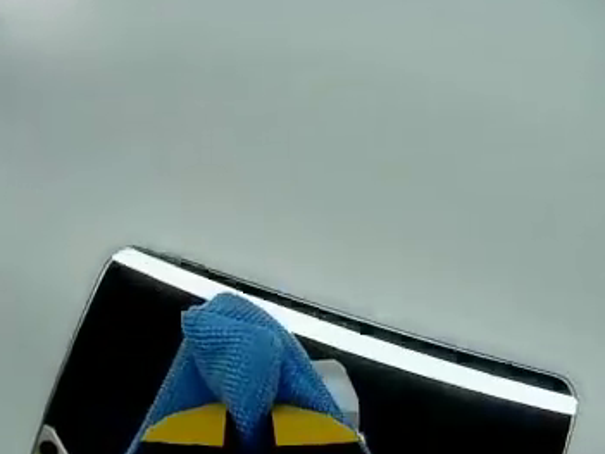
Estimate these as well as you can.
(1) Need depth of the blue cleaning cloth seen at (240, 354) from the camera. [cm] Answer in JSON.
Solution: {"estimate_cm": 8.9}
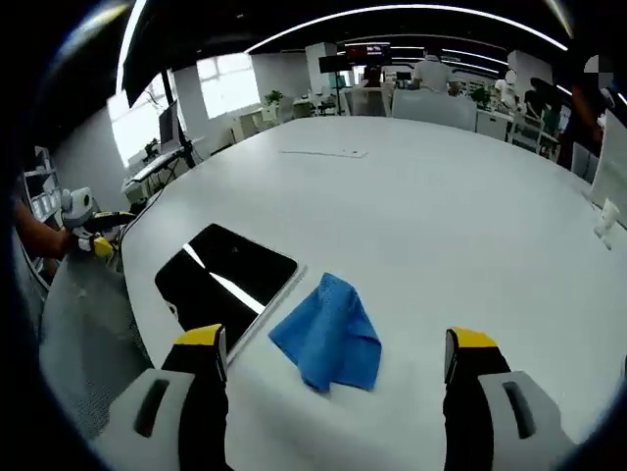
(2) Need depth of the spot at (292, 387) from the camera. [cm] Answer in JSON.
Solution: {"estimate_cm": 14.4}
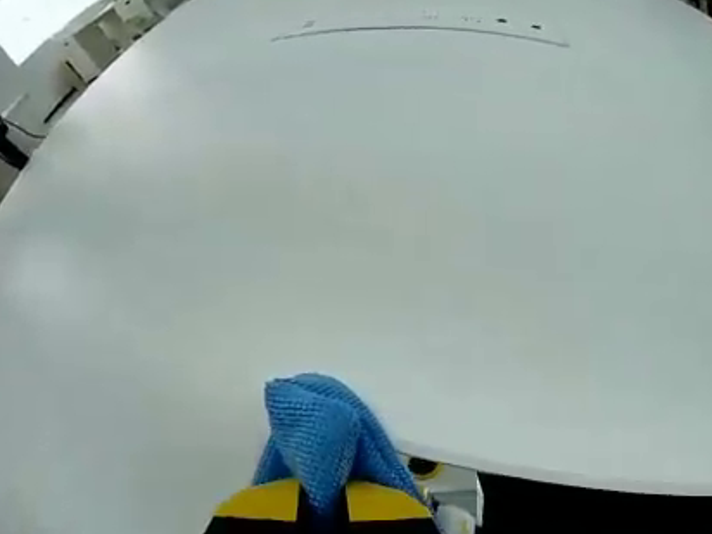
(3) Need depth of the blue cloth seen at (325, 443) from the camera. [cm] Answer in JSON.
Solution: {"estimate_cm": 8.7}
